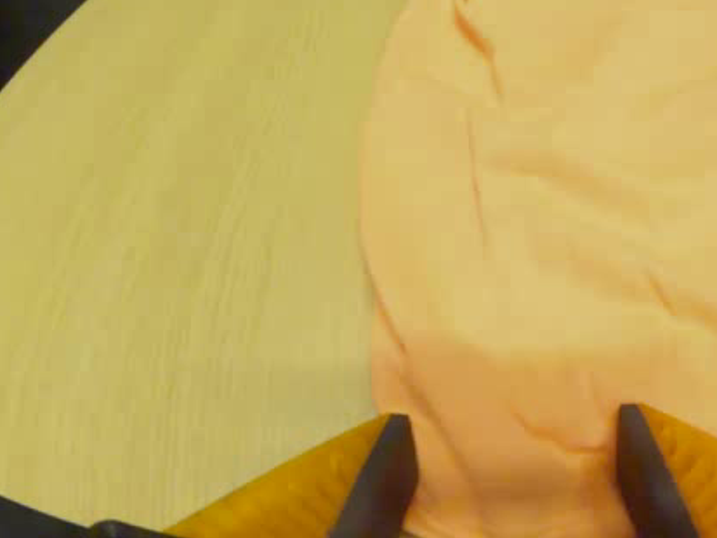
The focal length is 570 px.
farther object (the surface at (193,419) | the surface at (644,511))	surface at (193,419)
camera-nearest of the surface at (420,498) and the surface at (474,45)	surface at (420,498)
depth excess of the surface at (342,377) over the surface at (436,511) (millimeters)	35
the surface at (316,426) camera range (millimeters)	175
